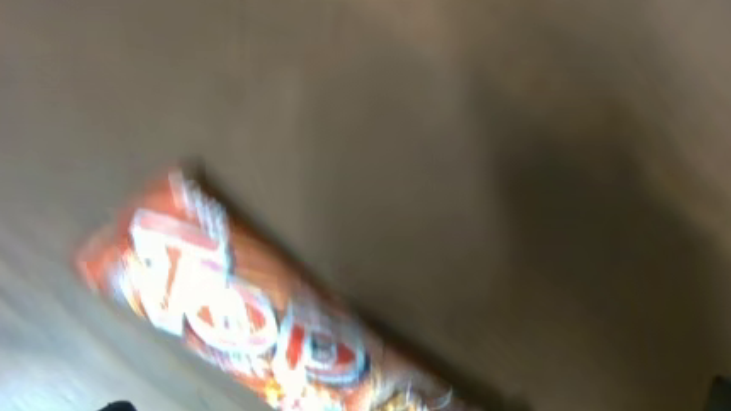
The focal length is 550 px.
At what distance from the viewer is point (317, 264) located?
0.219 m

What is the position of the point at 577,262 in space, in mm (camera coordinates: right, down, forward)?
(94, 25, 236)

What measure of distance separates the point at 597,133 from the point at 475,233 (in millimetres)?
79

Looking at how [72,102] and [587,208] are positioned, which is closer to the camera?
[72,102]

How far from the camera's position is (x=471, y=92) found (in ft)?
0.804

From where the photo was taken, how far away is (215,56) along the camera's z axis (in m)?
0.231

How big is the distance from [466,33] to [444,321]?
12.9cm

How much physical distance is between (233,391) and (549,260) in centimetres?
14.0

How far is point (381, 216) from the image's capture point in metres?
0.227

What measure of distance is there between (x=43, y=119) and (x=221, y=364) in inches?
4.45

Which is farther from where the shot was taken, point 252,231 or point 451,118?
point 451,118

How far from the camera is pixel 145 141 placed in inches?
8.66

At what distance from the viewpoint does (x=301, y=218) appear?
0.222 metres

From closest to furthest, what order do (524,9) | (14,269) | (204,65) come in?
(14,269) < (204,65) < (524,9)

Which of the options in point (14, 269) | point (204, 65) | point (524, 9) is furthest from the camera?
point (524, 9)

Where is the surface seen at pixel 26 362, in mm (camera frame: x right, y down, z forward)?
(-118, 55, 198)

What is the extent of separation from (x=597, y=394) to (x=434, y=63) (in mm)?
160

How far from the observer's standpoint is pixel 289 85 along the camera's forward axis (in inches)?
9.18

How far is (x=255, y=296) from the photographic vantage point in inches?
7.82

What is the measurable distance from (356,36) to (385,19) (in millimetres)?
16

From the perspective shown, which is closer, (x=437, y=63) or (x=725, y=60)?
(x=437, y=63)

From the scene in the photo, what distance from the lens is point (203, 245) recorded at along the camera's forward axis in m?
0.203

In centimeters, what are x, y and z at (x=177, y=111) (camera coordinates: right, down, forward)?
(-7.3, -3.7, 22.4)
